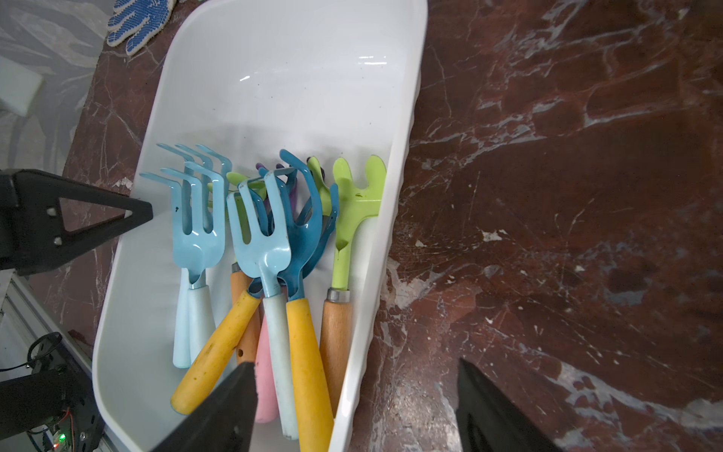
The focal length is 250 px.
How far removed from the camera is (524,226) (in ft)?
0.572

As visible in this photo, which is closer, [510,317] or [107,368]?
[510,317]

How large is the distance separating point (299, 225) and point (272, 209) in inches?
1.08

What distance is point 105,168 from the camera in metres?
0.410

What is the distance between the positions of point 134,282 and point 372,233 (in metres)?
0.232

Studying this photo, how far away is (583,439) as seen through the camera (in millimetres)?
149

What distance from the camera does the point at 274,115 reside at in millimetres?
268

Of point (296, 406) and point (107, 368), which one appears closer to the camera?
point (296, 406)

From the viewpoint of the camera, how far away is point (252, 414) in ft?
0.297

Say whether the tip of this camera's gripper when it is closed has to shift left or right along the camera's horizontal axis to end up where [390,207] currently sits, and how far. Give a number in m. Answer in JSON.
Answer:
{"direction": "right", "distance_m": 0.019}

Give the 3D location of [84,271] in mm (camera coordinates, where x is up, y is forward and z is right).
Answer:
(-63, 396, -420)

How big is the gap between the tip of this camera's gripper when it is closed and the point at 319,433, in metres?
0.100

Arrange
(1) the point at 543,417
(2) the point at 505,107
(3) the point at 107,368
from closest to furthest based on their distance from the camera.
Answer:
(1) the point at 543,417 < (2) the point at 505,107 < (3) the point at 107,368

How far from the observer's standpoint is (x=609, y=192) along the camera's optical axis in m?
0.159

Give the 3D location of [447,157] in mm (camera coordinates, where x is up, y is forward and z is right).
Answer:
(52, 200, 75)

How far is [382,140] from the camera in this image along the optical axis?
217 mm

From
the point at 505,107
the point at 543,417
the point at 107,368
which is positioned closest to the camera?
the point at 543,417

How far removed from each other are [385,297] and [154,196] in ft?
0.768

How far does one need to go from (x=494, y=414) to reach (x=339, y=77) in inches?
10.00

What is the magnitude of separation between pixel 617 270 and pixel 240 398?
21.0 cm

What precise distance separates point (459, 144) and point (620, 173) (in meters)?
0.097

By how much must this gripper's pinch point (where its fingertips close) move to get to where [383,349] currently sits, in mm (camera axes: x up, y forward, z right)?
(-39, 105, 24)

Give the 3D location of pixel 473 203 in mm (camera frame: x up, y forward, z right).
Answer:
(17, 189, 89)

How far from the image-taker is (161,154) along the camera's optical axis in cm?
24.1

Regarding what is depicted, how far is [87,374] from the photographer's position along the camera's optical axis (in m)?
0.348

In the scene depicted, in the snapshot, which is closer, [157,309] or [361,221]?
[361,221]

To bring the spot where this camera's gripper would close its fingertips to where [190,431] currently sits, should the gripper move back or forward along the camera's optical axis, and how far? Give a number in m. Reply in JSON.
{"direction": "back", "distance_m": 0.032}
